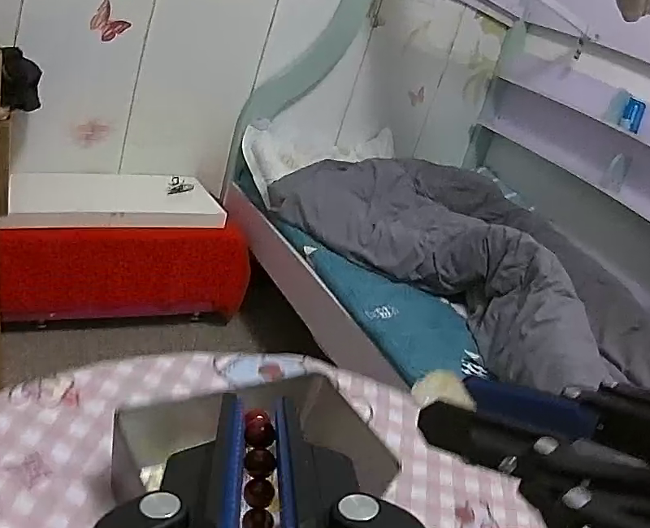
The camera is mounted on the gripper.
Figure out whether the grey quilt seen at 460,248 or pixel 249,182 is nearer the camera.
The grey quilt seen at 460,248.
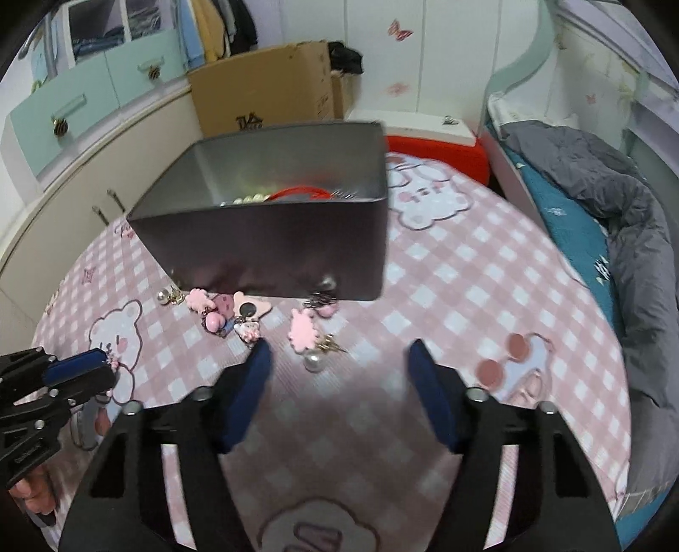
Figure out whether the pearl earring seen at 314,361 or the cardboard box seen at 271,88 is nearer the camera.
The pearl earring.
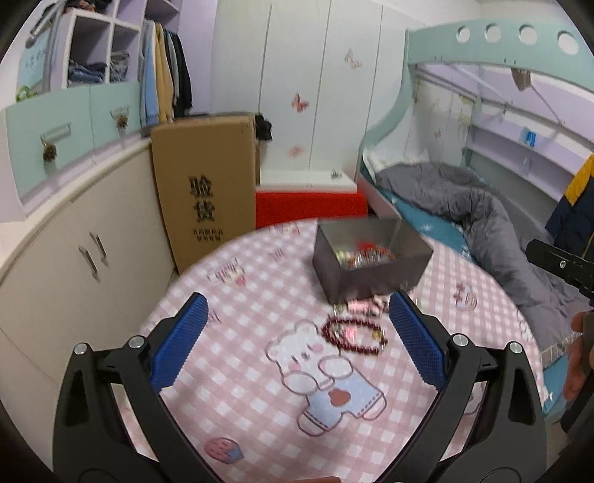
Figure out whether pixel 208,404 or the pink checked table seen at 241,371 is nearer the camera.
Pixel 208,404.
